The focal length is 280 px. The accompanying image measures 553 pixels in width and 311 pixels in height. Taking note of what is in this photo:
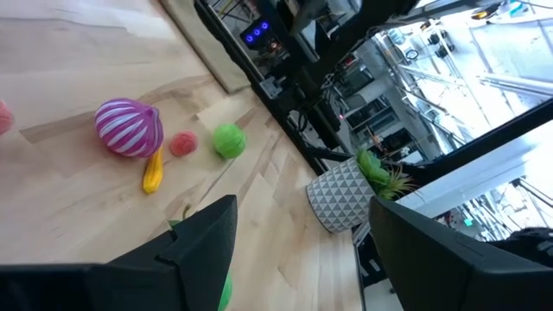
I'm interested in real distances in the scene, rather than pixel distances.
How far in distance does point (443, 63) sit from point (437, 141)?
46.53 inches

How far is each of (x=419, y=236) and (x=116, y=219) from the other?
0.222 meters

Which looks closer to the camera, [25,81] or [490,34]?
[25,81]

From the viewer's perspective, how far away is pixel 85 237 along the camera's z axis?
19.3 centimetres

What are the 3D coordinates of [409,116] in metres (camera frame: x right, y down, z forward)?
(1.980, -0.640, 4.236)

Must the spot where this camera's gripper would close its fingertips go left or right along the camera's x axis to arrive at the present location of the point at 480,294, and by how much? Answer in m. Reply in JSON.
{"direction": "right", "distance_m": 0.031}

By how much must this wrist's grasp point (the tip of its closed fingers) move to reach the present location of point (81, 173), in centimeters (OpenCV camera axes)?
(-16.4, -0.7, 10.6)

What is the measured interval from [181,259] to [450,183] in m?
3.907

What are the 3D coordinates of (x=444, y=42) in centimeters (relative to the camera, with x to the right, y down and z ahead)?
(248.3, -173.2, 415.2)

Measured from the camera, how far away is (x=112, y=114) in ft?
0.753

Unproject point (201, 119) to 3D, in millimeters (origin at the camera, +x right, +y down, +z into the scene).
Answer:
(-117, -59, 426)

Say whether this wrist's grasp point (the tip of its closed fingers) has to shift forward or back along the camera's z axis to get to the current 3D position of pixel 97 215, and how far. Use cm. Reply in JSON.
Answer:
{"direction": "forward", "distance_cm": 9.9}

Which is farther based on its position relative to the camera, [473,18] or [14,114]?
[473,18]

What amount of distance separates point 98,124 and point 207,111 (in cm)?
23.4

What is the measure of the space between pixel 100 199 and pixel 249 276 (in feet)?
0.574

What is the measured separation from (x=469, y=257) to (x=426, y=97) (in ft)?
16.078

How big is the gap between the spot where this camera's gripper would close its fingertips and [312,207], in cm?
51.2

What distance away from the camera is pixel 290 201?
1.735 ft

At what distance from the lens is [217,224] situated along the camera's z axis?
0.265ft

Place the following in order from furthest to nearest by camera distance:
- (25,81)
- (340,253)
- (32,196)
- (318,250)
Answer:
(340,253) > (318,250) > (25,81) > (32,196)

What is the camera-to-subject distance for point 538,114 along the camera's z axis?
23.32 inches

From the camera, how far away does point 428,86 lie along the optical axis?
4.277 m

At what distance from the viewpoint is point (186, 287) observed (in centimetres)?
6.2

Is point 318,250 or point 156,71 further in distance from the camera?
point 318,250

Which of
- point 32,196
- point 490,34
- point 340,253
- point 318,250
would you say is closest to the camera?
point 32,196

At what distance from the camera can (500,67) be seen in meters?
3.896

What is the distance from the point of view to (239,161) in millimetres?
452
